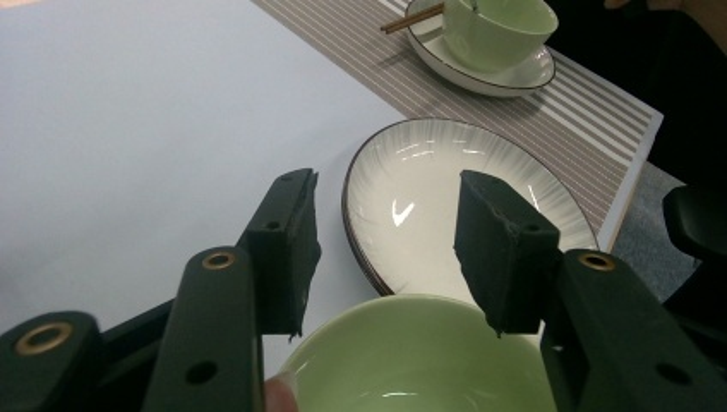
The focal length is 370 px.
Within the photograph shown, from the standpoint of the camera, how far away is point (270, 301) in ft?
0.266

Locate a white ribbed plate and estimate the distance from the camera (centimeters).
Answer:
(429, 196), 28.5 centimeters

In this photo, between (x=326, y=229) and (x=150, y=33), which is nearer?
(x=326, y=229)

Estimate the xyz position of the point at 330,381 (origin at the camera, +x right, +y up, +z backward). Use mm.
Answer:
(-13, -68, -142)

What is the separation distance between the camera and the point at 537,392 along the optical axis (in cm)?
14.4

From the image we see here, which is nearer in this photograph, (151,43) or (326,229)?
(326,229)

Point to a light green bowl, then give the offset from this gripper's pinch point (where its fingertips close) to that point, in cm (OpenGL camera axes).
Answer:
(420, 361), offset (2.0, -7.1, -5.1)

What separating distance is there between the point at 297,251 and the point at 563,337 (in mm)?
56

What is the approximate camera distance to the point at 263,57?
35.4 centimetres

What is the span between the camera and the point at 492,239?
8.5cm

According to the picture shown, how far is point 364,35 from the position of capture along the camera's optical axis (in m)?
0.419

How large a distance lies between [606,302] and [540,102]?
0.418 m

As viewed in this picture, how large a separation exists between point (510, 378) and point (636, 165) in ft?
1.189

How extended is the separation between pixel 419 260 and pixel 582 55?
483 mm

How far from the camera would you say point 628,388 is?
0.155ft

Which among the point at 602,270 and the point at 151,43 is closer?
the point at 602,270

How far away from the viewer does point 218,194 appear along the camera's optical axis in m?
0.256

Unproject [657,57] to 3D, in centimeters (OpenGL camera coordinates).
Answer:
(39.6, 19.9, -49.6)

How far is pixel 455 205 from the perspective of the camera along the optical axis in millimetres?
287
